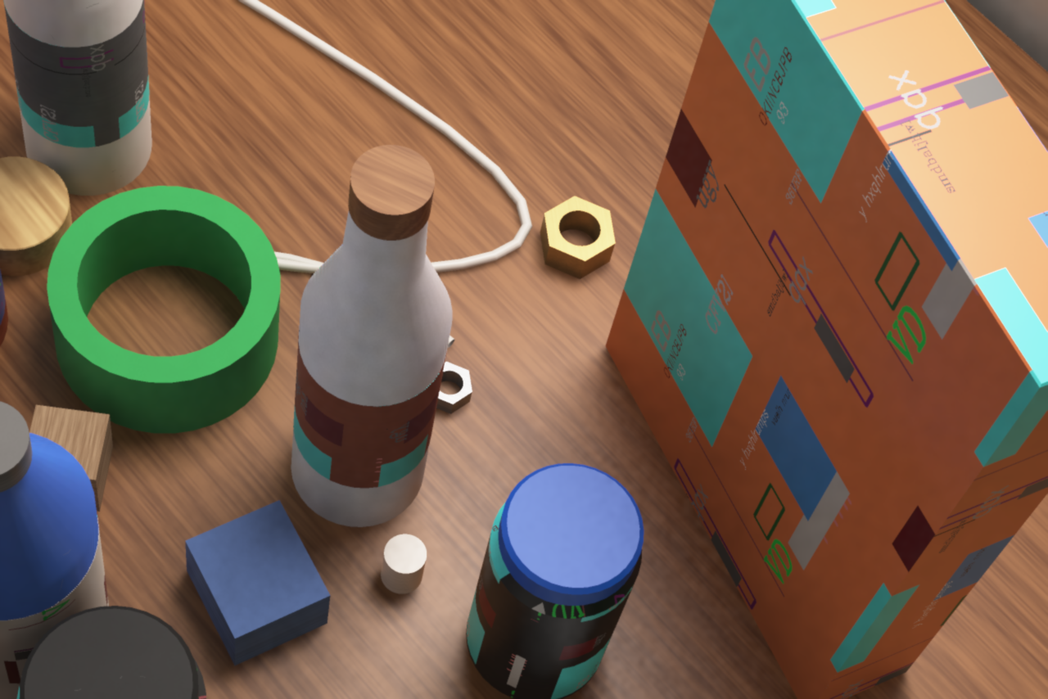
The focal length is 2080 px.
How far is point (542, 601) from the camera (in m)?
0.803
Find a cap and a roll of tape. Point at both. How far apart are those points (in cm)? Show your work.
Cap: at (403, 563), depth ~ 89.2 cm
Roll of tape: at (155, 241), depth ~ 95.7 cm
Gap in the image plane ~ 18.4 cm
Depth gap = 95.7 - 89.2 = 6.5 cm
Straight-line distance = sqrt(gap in the image plane**2 + depth gap**2) = sqrt(18.4**2 + 6.5**2) = 19.5 cm
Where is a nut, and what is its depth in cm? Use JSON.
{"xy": [463, 384], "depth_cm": 95.3}
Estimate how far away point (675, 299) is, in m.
0.888
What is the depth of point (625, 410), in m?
0.969
